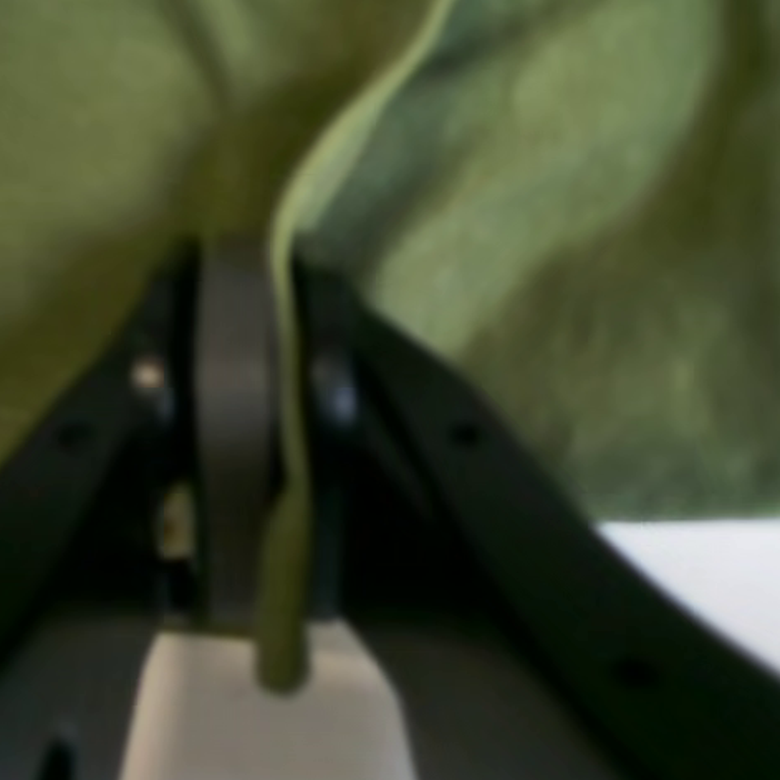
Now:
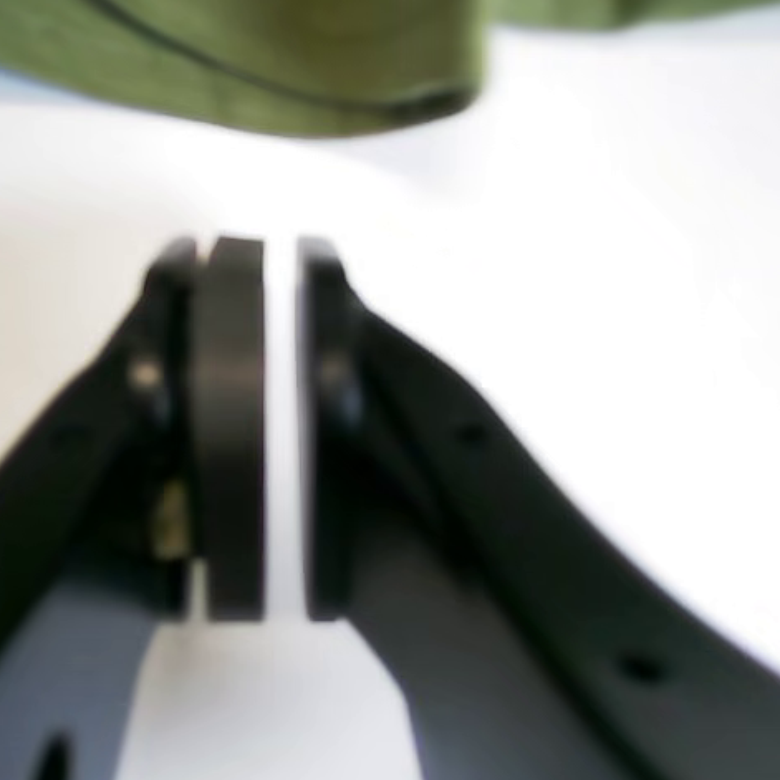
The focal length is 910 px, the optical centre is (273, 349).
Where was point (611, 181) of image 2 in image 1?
hidden
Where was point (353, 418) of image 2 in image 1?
on the gripper
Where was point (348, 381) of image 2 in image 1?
on the gripper
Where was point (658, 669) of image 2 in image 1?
on the gripper
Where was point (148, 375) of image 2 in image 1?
on the gripper
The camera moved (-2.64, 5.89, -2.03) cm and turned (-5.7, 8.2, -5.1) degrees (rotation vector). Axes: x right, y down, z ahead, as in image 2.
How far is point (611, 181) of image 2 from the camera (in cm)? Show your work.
Match in image 1: hidden, so can't triangulate
Depth by eye ~ 14.9 cm
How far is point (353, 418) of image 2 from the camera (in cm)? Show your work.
Match in image 1: it moves with the camera, so can't triangulate
Depth by eye ~ 9.0 cm
